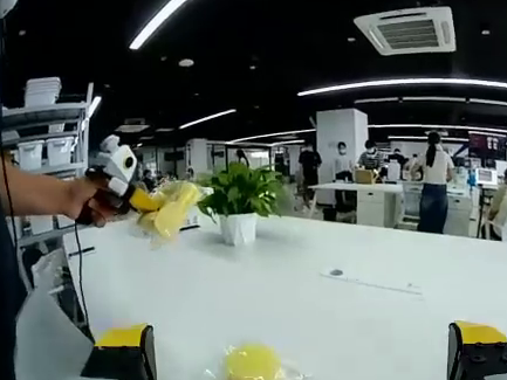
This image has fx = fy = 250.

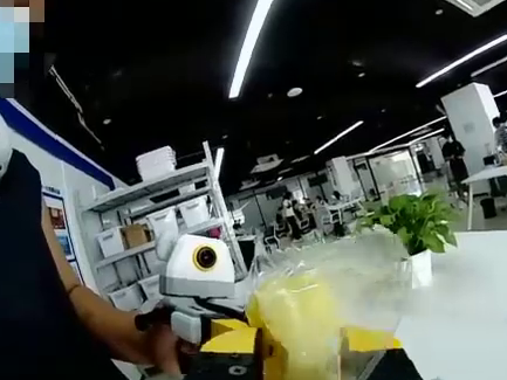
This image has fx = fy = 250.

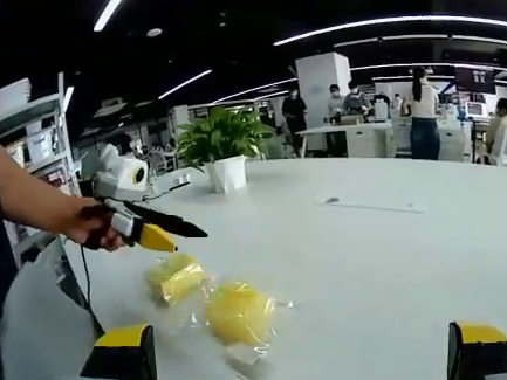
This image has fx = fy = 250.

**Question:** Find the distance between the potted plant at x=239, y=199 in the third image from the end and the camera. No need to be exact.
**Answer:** about 36 in

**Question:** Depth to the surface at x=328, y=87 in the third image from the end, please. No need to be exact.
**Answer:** about 152 in

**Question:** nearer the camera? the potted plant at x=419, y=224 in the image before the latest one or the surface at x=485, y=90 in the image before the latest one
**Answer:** the potted plant at x=419, y=224 in the image before the latest one

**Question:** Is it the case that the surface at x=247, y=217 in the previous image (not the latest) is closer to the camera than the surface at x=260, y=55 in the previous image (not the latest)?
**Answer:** no

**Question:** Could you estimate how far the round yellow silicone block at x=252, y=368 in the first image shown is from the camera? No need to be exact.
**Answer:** about 10 in

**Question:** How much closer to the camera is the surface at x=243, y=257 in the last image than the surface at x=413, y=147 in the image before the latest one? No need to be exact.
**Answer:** 173 in

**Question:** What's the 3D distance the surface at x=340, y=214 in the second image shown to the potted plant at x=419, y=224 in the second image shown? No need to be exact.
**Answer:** about 200 in

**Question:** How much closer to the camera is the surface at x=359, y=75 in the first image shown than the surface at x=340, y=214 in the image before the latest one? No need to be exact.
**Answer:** 77 in

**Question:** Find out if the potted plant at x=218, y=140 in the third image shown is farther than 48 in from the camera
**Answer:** no

